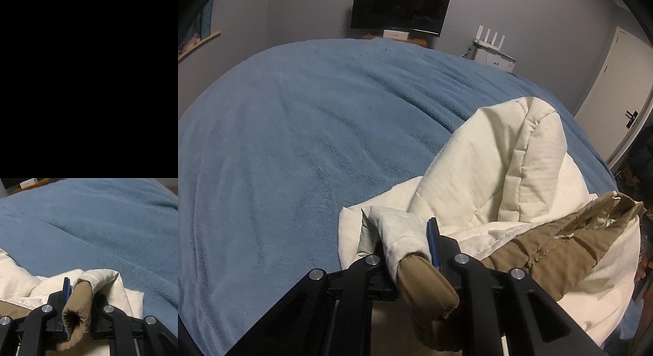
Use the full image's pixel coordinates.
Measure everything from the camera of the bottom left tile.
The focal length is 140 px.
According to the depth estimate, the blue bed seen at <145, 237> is 24.6 cm from the camera.
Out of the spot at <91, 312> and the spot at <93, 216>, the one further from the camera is the spot at <93, 216>.
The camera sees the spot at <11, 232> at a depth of 40.0 cm.
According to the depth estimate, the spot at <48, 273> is 24.9 cm from the camera.
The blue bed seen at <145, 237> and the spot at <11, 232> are 40.8 cm apart.
